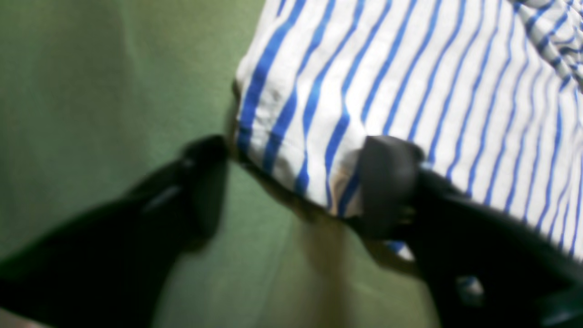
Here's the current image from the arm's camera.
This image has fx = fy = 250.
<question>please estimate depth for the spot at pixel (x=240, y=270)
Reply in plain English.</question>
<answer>Looks like 11.4 cm.</answer>
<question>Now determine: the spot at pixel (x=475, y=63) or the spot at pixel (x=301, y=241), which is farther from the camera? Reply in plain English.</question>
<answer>The spot at pixel (x=475, y=63) is further.</answer>
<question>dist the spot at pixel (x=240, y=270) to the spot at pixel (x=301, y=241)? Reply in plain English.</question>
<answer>Close to 3.2 cm.</answer>
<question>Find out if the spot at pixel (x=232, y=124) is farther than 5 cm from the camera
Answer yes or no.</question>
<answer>yes</answer>
